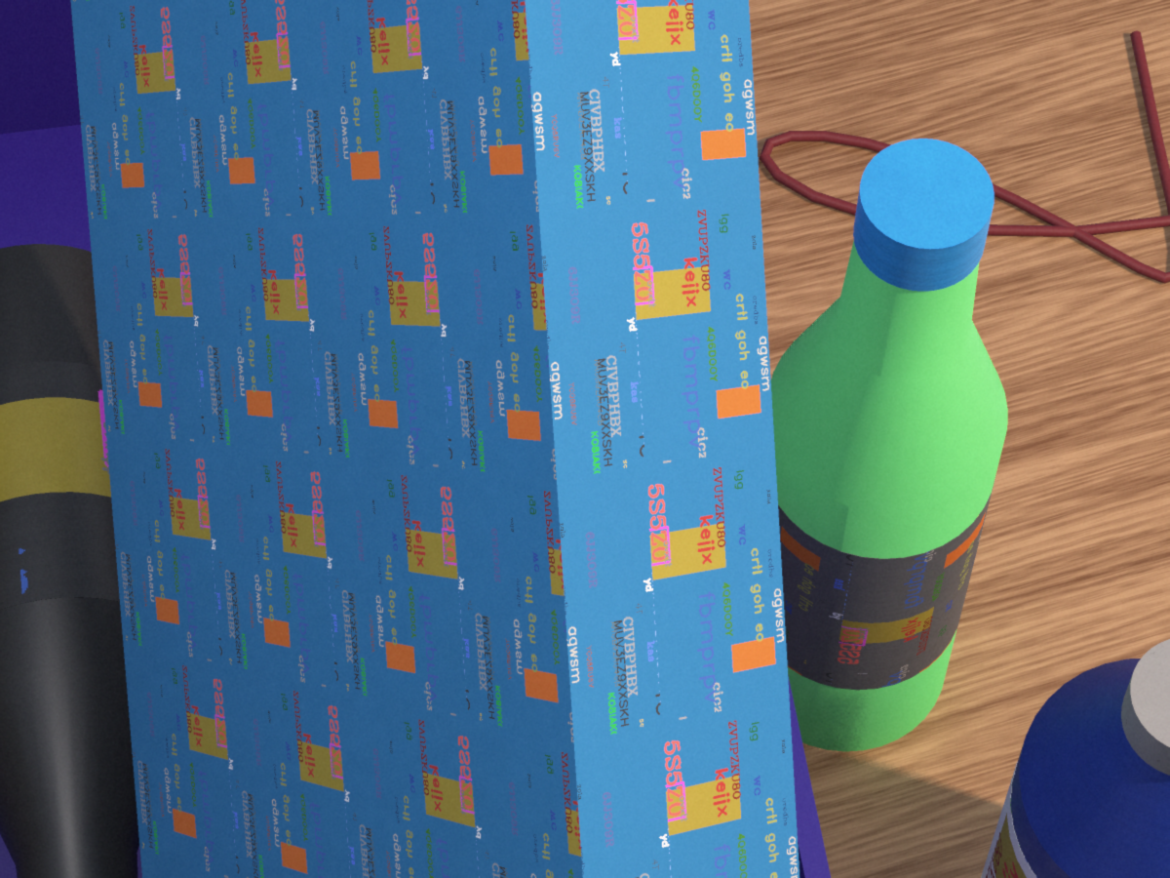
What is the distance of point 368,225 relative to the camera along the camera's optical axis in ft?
2.177

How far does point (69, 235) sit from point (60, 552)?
156mm

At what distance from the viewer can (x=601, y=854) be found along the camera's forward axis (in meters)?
0.628

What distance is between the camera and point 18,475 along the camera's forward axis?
2.755 ft

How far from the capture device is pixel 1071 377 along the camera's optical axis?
36.75 inches

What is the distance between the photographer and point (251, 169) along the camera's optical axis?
702 millimetres

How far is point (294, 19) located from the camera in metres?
0.678

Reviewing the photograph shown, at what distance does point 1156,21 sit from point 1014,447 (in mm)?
171

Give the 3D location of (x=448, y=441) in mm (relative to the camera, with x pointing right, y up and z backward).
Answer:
(-29, -1, -648)

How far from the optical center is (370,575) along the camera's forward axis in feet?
2.229

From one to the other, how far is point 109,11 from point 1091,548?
0.335 meters

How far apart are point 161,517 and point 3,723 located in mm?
90

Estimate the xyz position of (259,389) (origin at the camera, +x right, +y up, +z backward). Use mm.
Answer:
(-75, 11, -710)

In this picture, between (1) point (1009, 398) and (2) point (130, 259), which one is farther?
(1) point (1009, 398)

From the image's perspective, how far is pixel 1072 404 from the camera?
92.9 cm

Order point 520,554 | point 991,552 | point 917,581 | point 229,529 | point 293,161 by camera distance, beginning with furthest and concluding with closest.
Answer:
1. point 991,552
2. point 917,581
3. point 229,529
4. point 293,161
5. point 520,554

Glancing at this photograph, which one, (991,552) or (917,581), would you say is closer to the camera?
(917,581)
